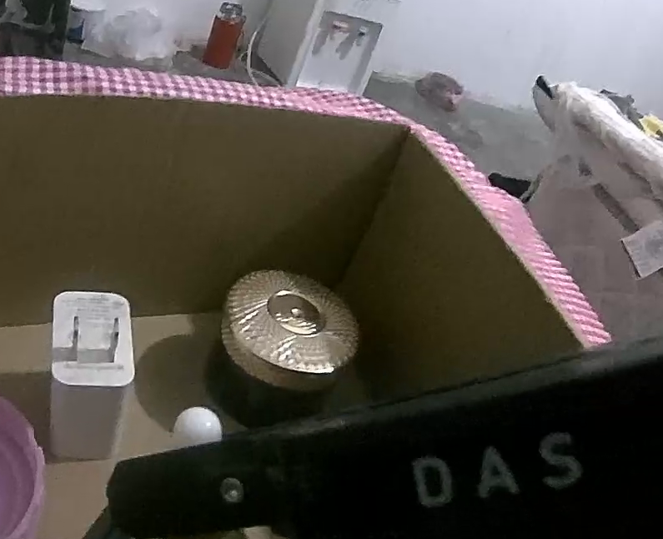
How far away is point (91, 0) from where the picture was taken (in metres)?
1.490

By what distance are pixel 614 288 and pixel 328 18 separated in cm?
115.6

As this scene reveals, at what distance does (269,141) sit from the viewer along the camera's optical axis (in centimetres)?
25.5

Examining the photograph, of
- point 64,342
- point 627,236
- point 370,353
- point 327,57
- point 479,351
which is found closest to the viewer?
point 64,342

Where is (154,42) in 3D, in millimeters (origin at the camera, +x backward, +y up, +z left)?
(-1588, 632, 449)

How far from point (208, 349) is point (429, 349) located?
9.9 centimetres

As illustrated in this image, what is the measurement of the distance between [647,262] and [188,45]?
1.446m

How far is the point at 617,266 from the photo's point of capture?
62.9 centimetres

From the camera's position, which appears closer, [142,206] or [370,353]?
[142,206]

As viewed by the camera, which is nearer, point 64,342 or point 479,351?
point 64,342

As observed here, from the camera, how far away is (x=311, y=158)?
10.58 inches

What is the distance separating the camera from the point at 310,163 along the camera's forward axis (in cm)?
27.0

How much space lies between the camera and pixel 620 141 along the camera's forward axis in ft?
2.071

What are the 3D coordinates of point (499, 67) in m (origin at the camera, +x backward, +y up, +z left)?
(-2.076, 0.714, -0.600)

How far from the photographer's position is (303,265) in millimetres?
309

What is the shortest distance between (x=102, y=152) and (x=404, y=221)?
13.5 cm

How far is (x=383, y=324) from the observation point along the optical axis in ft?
0.969

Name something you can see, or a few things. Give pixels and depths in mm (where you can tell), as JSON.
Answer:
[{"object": "water dispenser", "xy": [334, 30]}, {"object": "gold-lidded jar", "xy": [288, 347], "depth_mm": 240}, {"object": "white charger", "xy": [92, 372], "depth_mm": 193}]
